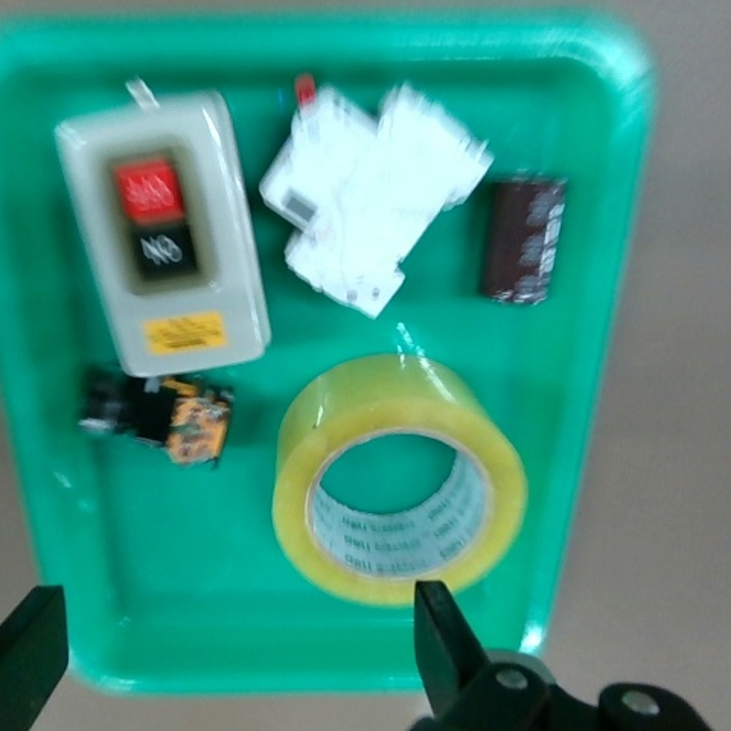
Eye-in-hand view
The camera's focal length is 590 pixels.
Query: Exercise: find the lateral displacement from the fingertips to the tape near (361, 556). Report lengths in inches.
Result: Best guess: 2 in right.
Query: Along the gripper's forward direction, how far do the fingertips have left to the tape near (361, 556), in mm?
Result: Roughly 118 mm.
